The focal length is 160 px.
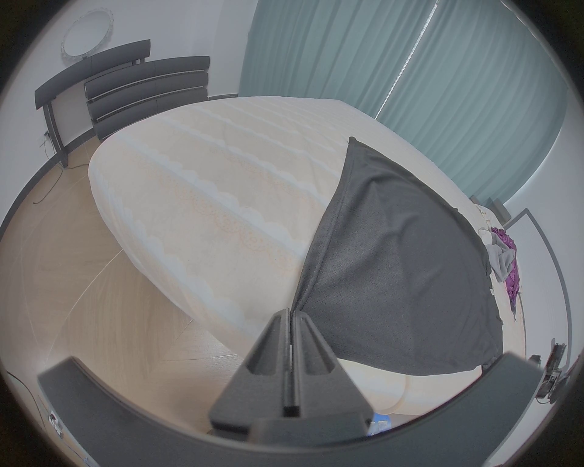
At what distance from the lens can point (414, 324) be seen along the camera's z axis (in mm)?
117

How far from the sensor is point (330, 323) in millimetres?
104

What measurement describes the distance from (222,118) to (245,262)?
29.0 centimetres

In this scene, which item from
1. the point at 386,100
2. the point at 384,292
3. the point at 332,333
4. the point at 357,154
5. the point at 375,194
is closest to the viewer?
the point at 332,333

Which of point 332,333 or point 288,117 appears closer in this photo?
point 332,333

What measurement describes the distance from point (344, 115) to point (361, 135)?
0.894 feet

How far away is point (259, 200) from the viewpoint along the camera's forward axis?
0.156 m

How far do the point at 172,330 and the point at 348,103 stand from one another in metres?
1.938

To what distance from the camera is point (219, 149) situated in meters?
0.187

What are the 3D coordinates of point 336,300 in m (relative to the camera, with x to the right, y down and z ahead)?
(0.035, 0.053, 0.115)

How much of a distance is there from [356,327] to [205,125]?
343 mm

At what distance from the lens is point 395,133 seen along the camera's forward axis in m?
0.899

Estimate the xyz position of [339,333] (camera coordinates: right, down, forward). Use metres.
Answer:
(0.035, 0.075, 0.102)

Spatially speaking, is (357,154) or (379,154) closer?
(357,154)

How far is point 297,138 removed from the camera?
274mm

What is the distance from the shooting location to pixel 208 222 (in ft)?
0.424

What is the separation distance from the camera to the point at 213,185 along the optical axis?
15.1 cm

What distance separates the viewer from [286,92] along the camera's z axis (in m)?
1.363

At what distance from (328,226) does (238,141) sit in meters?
0.182

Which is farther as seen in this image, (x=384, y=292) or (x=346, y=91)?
(x=346, y=91)

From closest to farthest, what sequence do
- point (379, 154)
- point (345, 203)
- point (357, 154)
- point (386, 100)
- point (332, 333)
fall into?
point (332, 333), point (345, 203), point (357, 154), point (379, 154), point (386, 100)

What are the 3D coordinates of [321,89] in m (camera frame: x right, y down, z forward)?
(0.295, -1.399, 1.196)

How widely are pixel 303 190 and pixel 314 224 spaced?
0.050 metres
